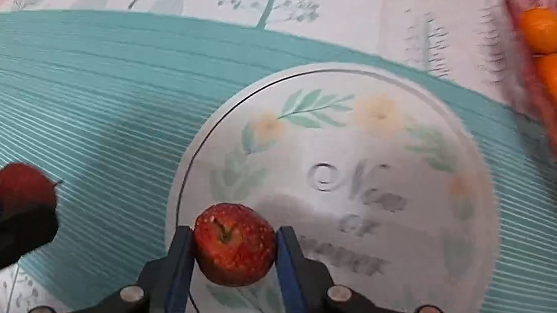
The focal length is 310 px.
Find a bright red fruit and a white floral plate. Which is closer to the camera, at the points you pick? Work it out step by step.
Bright red fruit: pixel (234, 238), depth ≈ 10.7 cm
White floral plate: pixel (347, 154), depth ≈ 17.2 cm
Comparison: 10.7 < 17.2
Answer: bright red fruit
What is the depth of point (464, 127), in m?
0.165
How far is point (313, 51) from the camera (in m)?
0.203
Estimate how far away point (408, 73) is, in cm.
18.6
